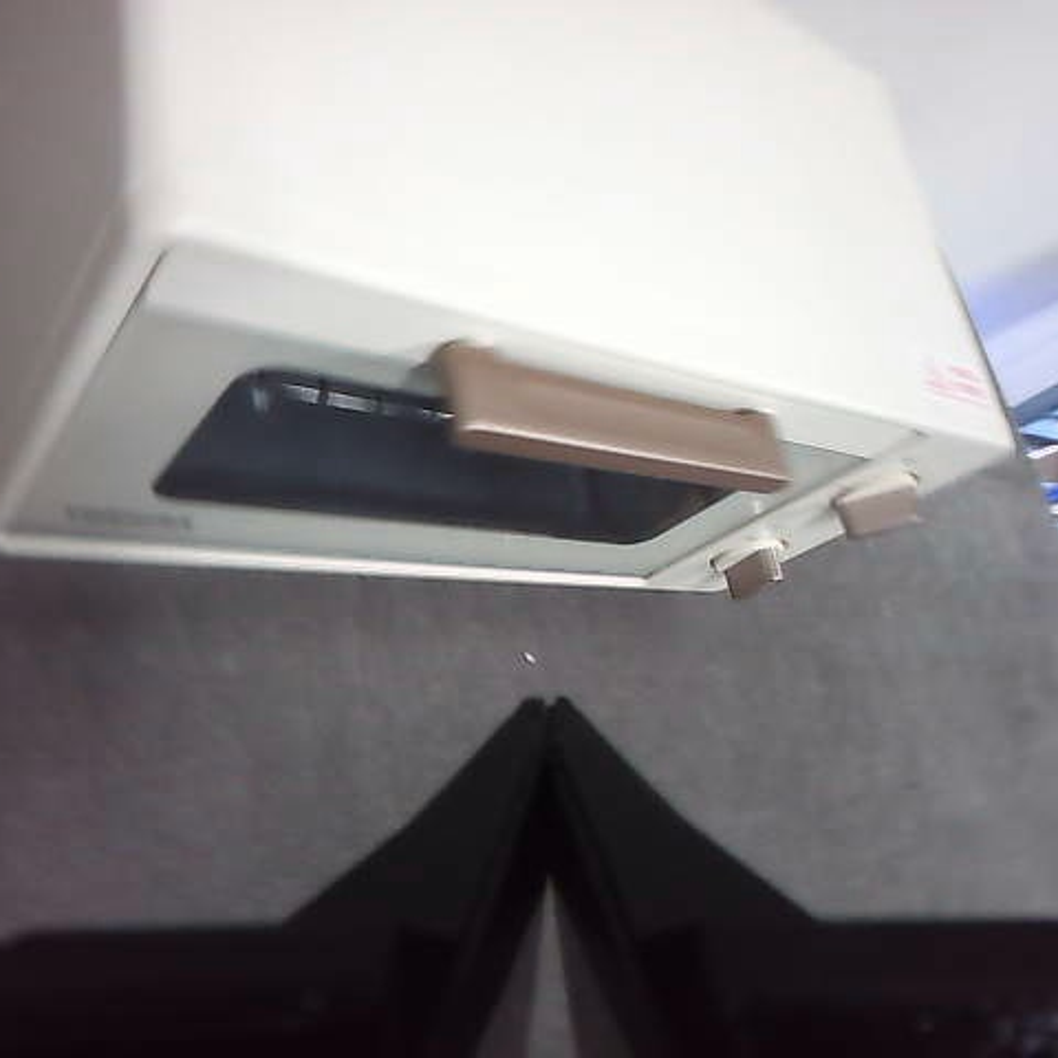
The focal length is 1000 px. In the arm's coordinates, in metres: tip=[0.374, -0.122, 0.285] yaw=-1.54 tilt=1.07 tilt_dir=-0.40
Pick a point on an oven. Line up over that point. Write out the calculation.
Oven: pixel (488, 243)
Spot straight below the gripper: (14, 1013)
Gap right in the picture ~ 0.027 m
Gap up in the picture ~ 0.169 m
Picture right, in the arm's axes = (cos(yaw), sin(yaw)) = (cos(-1.54), sin(-1.54)) = (0.031, -1.000)
Picture up, in the arm's axes = (-sin(yaw), cos(yaw)) = (1.000, 0.031)
Move = gap right * picture right + gap up * picture up = 0.027 * (0.031, -1.000) + 0.169 * (1.000, 0.031) = (0.170, -0.022) m
Goal = tip + move = (0.374, -0.122) + (0.170, -0.022) = (0.544, -0.144) m
Distance to move = sqrt(0.170**2 + (-0.022)**2) = 0.171 m
Lined up to begin with (within 0.02 m)? 0.171 >= 0.02, so no
